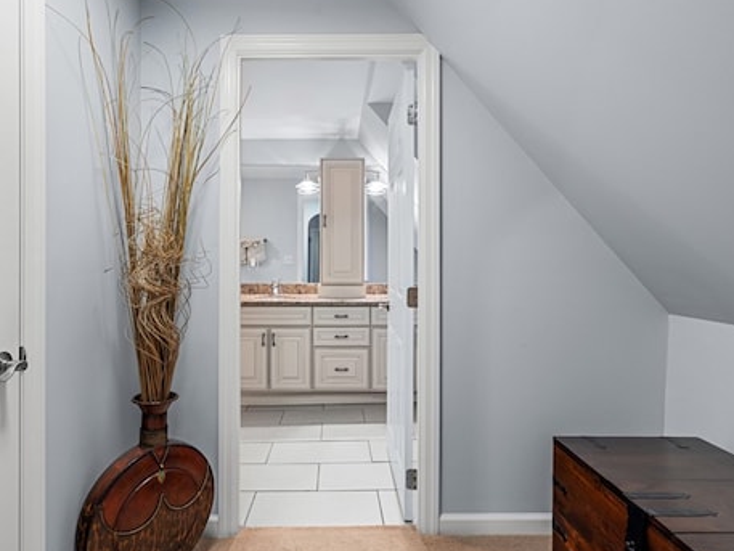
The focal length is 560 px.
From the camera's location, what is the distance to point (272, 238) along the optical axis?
4993 mm

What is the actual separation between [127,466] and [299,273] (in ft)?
10.8

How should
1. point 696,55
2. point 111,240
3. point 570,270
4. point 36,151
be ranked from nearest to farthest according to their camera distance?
point 696,55, point 36,151, point 111,240, point 570,270

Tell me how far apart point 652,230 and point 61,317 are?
6.10 ft

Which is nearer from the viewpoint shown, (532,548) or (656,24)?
(656,24)

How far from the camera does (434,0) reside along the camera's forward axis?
1.98m

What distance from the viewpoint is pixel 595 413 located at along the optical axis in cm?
238

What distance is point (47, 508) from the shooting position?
1576 millimetres

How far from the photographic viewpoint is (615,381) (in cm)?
238

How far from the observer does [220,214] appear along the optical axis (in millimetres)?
2279

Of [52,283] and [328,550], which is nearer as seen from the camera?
[52,283]

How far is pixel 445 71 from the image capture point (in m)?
2.30

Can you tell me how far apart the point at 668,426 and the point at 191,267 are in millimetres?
2065

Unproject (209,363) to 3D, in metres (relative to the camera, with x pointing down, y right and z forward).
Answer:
(0.37, -0.66, 2.31)

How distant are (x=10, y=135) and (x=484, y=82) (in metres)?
1.58

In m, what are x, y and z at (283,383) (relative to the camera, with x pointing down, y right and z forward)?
(0.85, -0.67, 4.41)

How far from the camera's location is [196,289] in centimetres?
230

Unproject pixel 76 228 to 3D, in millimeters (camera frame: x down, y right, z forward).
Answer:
(-147, -919, 1716)

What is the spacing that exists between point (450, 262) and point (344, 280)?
2.48 m

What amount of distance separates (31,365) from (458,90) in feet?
5.96

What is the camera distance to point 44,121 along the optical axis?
151 centimetres

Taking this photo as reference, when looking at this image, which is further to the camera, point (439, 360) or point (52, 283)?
point (439, 360)

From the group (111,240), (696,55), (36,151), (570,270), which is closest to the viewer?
(696,55)
